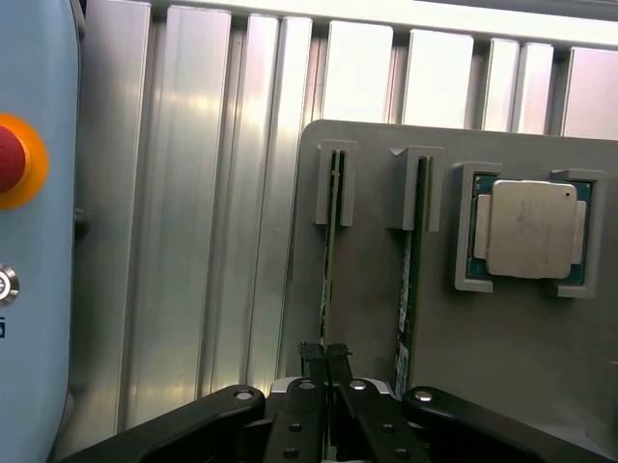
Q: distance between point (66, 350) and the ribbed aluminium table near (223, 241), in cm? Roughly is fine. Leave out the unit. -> 8
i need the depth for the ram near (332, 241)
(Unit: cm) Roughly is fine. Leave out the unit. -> 16
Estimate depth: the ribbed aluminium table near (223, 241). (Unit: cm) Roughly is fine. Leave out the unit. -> 19
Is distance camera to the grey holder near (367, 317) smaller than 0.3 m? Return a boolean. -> True
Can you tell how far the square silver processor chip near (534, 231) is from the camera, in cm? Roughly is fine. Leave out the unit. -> 17
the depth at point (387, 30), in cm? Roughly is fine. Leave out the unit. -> 19
